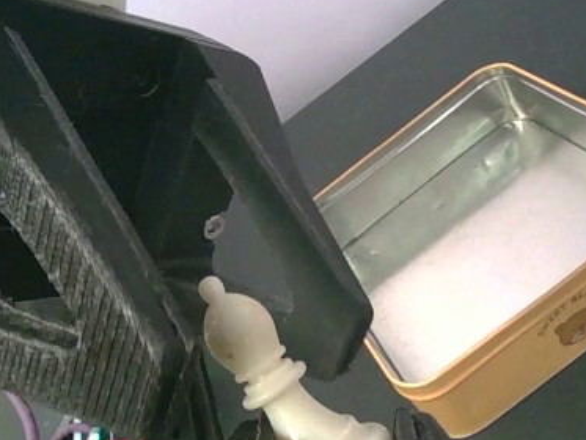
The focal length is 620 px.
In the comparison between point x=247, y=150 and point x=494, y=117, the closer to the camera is point x=247, y=150.
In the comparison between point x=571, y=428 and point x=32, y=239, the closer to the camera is point x=32, y=239.
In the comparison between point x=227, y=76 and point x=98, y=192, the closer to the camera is point x=98, y=192.
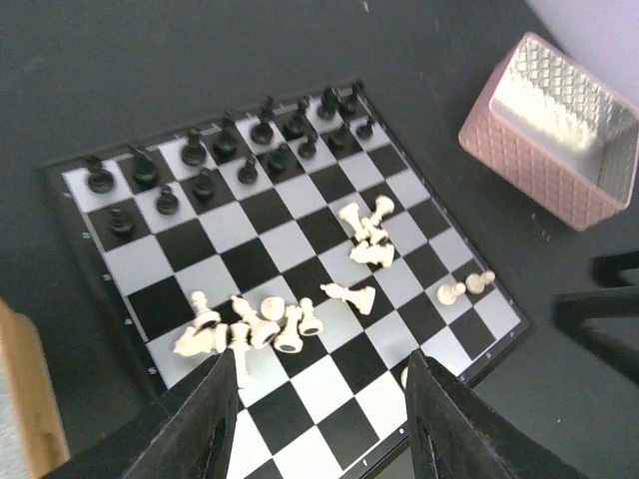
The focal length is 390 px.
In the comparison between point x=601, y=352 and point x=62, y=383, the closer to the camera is point x=601, y=352.
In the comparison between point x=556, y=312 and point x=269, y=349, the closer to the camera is point x=556, y=312.
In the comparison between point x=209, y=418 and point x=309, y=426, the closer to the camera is point x=209, y=418.
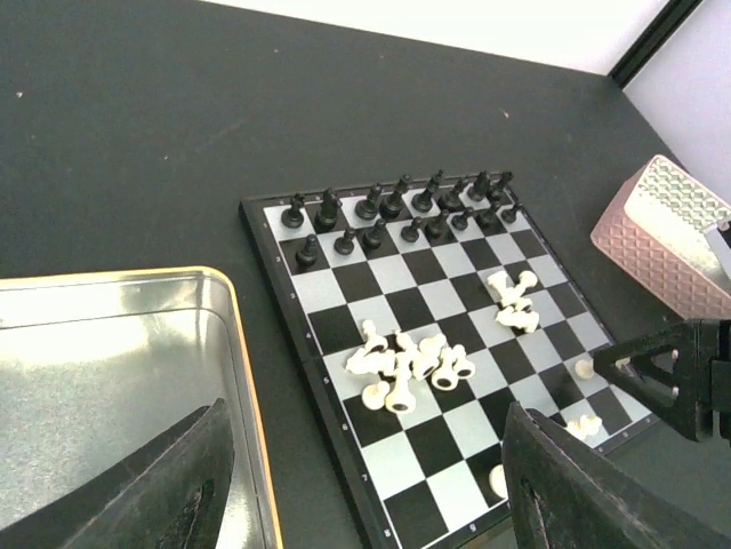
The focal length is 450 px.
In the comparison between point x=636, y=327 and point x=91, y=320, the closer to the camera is point x=91, y=320.
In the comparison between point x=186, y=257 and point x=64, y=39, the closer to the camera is point x=186, y=257.
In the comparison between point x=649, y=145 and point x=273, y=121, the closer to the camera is point x=273, y=121.
